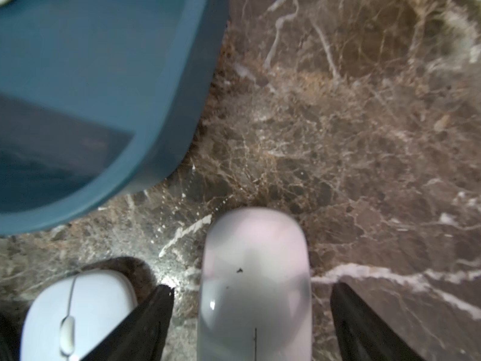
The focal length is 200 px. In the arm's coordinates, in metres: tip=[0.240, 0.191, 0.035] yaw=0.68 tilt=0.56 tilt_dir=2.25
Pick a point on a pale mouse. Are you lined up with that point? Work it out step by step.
Pale mouse: pixel (256, 281)
Going straight down, the gripper lands at: (250, 294)
Offset right in the image ≈ 0.003 m
Offset up in the image ≈ 0.005 m
Image right, in the arm's axes = (cos(yaw), sin(yaw)) = (cos(0.68), sin(0.68)) = (0.778, 0.629)
Image up, in the arm's axes = (-sin(yaw), cos(yaw)) = (-0.629, 0.778)
Move = offset right * image right + offset up * image up = 0.003 * (0.778, 0.629) + 0.005 * (-0.629, 0.778) = (-0.001, 0.006) m
New position = tip + move = (0.240, 0.191) + (-0.001, 0.006) = (0.239, 0.197) m
Length of the move = sqrt((-0.001)^2 + 0.006^2) = 0.006 m
Lined up (within 0.02 m)? 0.006 < 0.02, so yes
